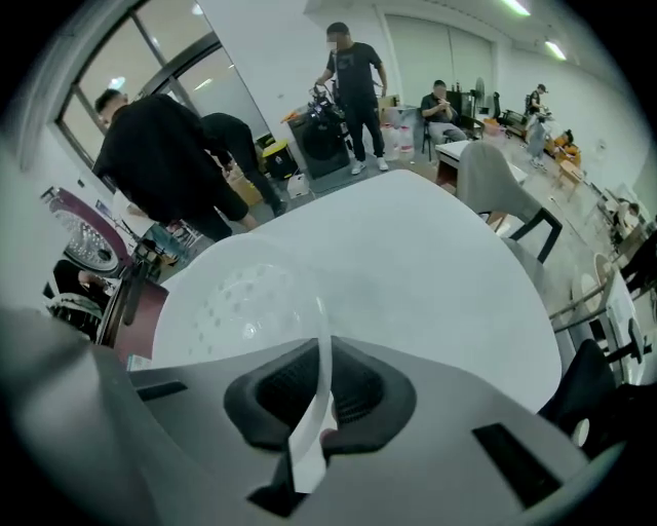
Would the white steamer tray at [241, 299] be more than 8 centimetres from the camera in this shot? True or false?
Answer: True
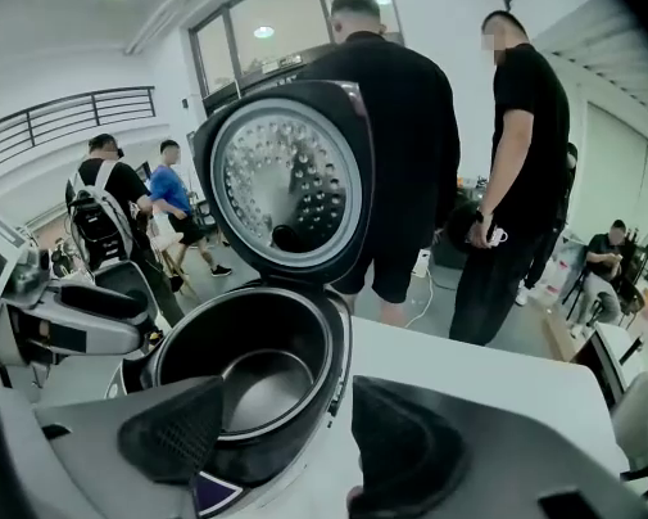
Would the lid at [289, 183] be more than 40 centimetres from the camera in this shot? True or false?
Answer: False
